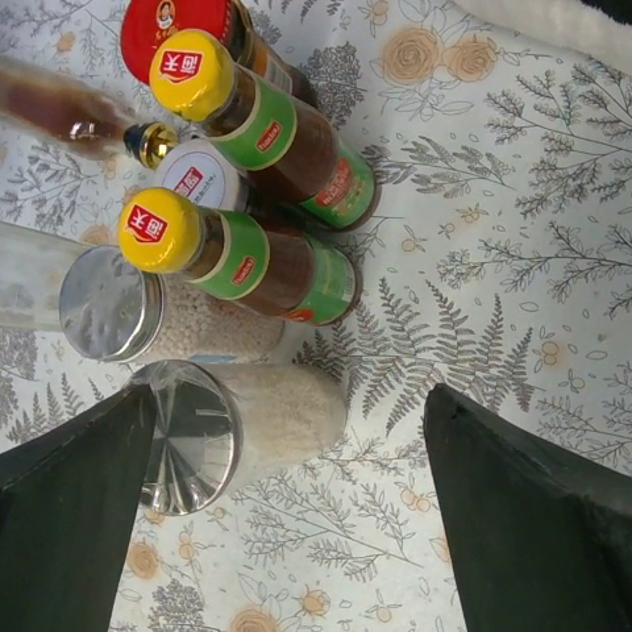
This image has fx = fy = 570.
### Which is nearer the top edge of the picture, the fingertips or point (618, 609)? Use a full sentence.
The fingertips are nearer the top of the picture than point (618, 609).

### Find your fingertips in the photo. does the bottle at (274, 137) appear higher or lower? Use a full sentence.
In the photo, the bottle at (274, 137) appears higher than the fingertips.

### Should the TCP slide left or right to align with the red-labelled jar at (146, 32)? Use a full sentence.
To grasp the red-labelled jar at (146, 32), the jaws have to slide left.

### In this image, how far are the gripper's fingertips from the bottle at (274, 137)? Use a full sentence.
The distance separating the bottle at (274, 137) from the fingertips is 15.3 cm.

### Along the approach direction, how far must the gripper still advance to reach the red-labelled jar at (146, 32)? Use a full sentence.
Counting only the direction the gripper points, the red-labelled jar at (146, 32) is ahead of the jaw tips by 22.4 cm.

